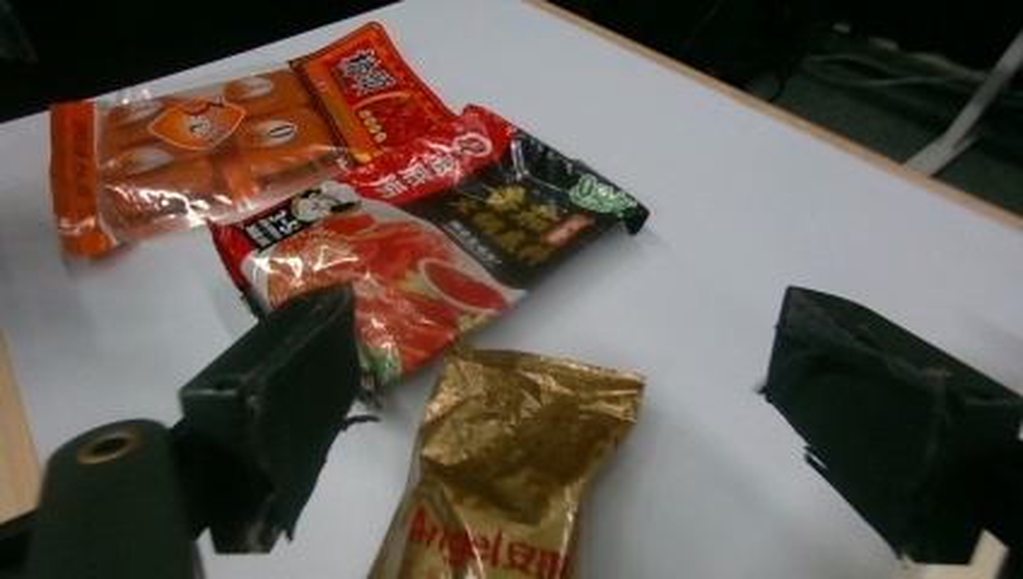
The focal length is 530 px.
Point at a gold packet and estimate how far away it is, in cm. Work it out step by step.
Pixel: (527, 420)
Opposite edges: (415, 446), (582, 502)
Size in the image = √((582 − 415)² + (502 − 446)²) = 176 px
True size ≈ 7.0 cm
Distance from the camera = focal length × true size / size in the image = 530 × 7.0 / 176 = 21.1 cm
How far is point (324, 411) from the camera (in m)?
0.08
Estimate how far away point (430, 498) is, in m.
0.20
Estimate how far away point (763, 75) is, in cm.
165.9
